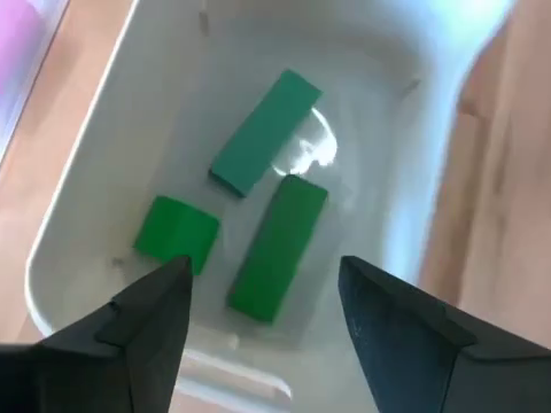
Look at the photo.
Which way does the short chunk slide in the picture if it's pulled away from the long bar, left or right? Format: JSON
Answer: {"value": "left"}
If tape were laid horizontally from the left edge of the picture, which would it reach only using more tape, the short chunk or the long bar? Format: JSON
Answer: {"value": "the long bar"}
